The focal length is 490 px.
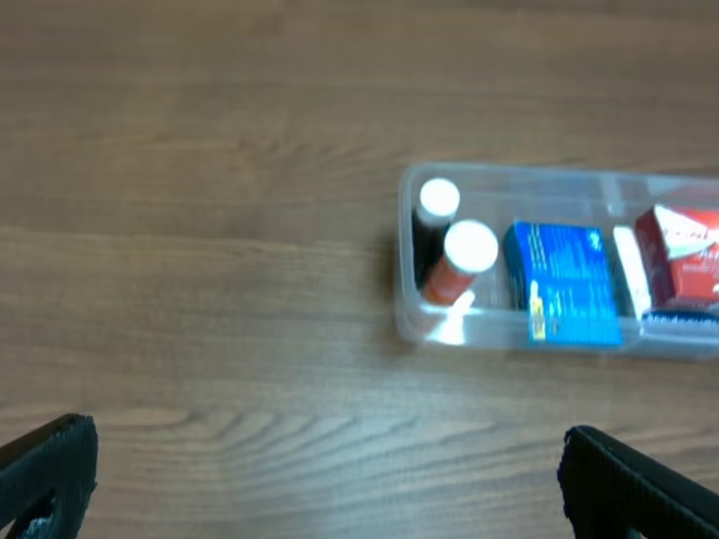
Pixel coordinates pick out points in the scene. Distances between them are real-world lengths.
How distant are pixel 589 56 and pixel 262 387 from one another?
561 mm

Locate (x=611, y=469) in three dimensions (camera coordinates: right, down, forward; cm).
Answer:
(4.1, 3.3, 8.2)

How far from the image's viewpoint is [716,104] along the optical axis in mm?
605

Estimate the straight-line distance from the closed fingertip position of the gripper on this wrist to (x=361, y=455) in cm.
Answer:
31.2

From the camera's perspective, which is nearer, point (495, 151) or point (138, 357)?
point (138, 357)

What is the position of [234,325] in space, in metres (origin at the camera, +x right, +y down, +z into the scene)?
(-0.110, 0.049, 0.419)

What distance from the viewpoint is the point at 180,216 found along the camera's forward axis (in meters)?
0.460

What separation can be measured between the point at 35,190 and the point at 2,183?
3.5 cm

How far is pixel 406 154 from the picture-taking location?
522 mm

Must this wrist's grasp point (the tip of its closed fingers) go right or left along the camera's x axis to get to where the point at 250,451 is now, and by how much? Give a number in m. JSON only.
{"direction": "left", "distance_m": 0.078}

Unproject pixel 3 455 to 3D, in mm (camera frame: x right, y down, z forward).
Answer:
(-54, 28, 69)

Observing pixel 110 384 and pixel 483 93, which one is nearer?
pixel 110 384

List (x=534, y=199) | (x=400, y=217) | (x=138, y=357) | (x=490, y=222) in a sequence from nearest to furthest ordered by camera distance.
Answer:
1. (x=400, y=217)
2. (x=138, y=357)
3. (x=534, y=199)
4. (x=490, y=222)

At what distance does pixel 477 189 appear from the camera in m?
0.420

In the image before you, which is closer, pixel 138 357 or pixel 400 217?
pixel 400 217

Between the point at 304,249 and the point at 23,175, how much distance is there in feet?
0.959

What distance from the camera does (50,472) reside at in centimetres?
7.7

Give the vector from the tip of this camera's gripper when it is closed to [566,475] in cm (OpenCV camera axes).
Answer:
(4.7, 0.6, 0.1)

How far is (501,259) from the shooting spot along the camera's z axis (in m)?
0.477

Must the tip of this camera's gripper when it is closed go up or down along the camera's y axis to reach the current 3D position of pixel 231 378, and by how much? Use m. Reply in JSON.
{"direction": "down", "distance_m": 0.057}

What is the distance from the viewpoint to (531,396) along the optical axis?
0.422 m

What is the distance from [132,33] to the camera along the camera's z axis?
1.835 feet

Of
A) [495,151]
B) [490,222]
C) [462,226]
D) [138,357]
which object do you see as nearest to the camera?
[462,226]

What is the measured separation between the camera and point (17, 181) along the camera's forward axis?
45.7 cm

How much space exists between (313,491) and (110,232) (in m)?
0.297

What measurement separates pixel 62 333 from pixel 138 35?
37.0 centimetres

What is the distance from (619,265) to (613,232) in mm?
32
